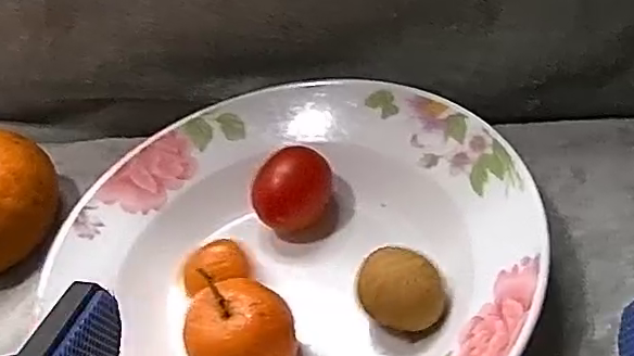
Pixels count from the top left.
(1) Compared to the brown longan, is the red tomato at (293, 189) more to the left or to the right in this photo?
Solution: left
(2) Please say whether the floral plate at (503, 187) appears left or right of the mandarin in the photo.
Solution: right
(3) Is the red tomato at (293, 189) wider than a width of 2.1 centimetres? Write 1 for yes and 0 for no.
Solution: 1
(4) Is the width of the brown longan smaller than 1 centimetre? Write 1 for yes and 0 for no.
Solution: 0
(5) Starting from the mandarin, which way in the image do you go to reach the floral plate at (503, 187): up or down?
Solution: up
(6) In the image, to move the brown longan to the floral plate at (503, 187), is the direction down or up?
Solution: up
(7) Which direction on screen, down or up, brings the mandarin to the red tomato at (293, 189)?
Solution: up
